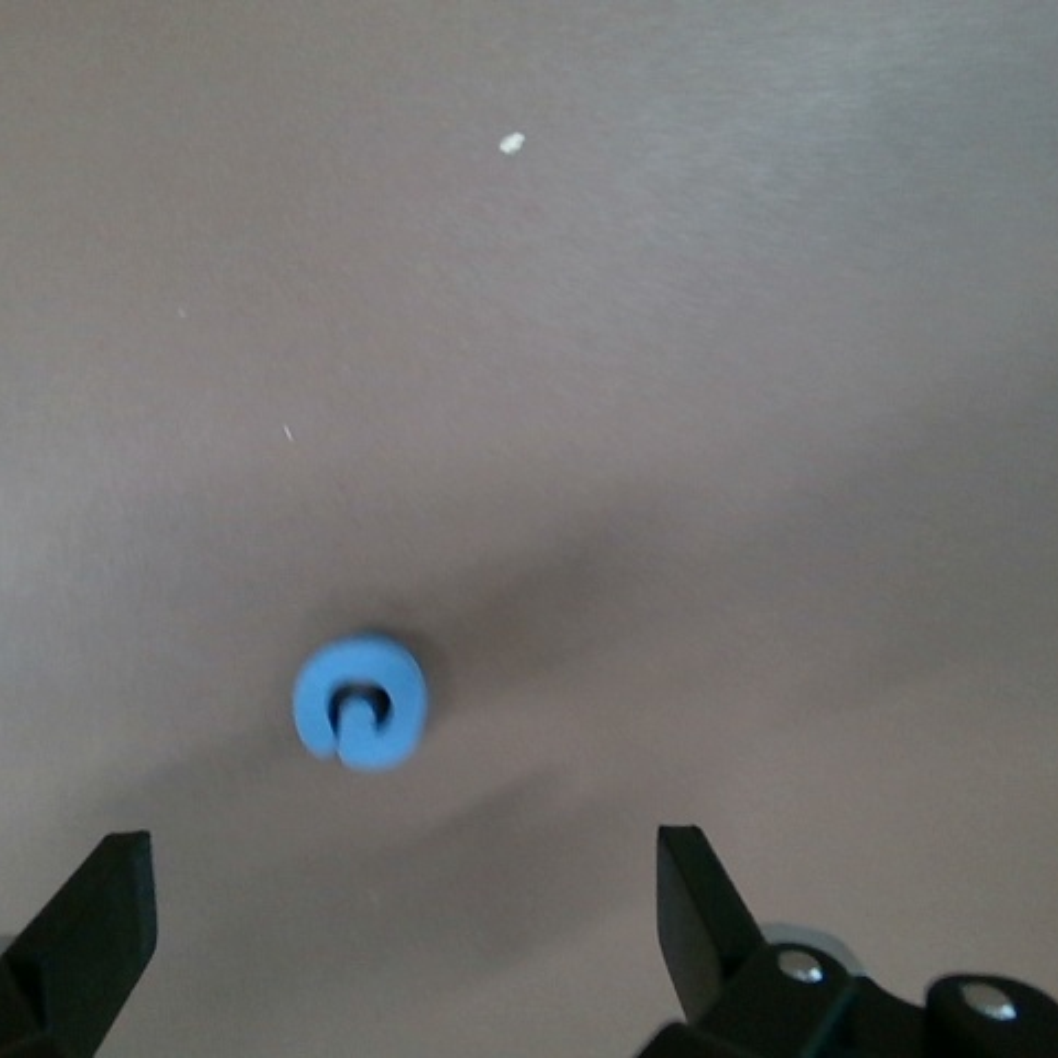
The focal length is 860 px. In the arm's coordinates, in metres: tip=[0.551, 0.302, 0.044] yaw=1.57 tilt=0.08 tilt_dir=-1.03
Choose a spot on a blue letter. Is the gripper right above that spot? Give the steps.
Blue letter: pixel (358, 699)
Going straight down, the gripper lands at: (430, 740)
Offset right in the image ~ -0.016 m
Offset up in the image ~ 0.014 m
Image right, in the arm's axes = (cos(yaw), sin(yaw)) = (cos(1.57), sin(1.57)) = (0.001, 1.000)
Image up, in the arm's axes = (-sin(yaw), cos(yaw)) = (-1.000, 0.001)
Move = offset right * image right + offset up * image up = -0.016 * (0.001, 1.000) + 0.014 * (-1.000, 0.001) = (-0.014, -0.016) m
Goal = tip + move = (0.551, 0.302) + (-0.014, -0.016) = (0.537, 0.286) m
Length of the move = sqrt((-0.014)**2 + (-0.016)**2) = 0.021 m
Lined up (within 0.02 m)? 0.021 >= 0.02, so no
